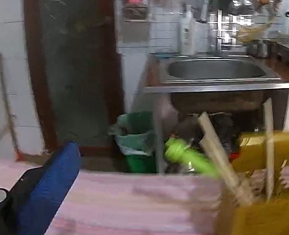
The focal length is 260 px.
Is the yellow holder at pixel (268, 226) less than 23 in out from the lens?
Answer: Yes
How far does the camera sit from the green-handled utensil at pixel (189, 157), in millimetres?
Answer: Around 281 mm
